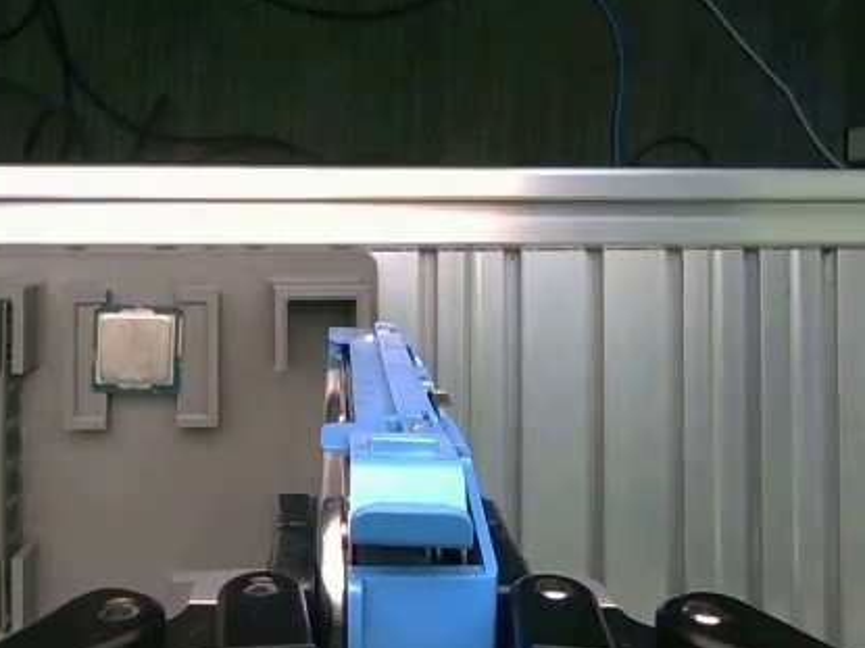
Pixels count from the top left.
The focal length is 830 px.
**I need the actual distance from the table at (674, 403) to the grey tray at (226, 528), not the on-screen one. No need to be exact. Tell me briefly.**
Best guess: 22 cm.

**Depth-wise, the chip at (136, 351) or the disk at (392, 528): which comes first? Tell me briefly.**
The disk is nearer.

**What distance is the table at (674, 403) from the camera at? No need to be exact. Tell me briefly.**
The camera is 39 cm from the table at (674, 403).

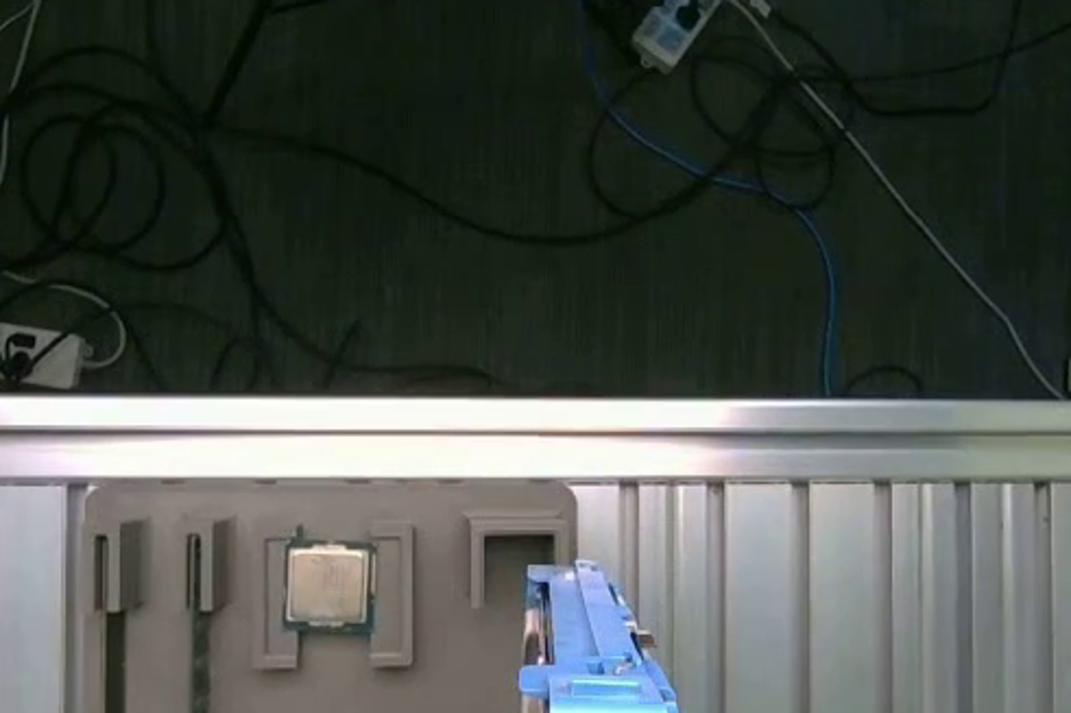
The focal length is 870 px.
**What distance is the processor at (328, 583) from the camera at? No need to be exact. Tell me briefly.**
The camera is 35 cm from the processor at (328, 583).

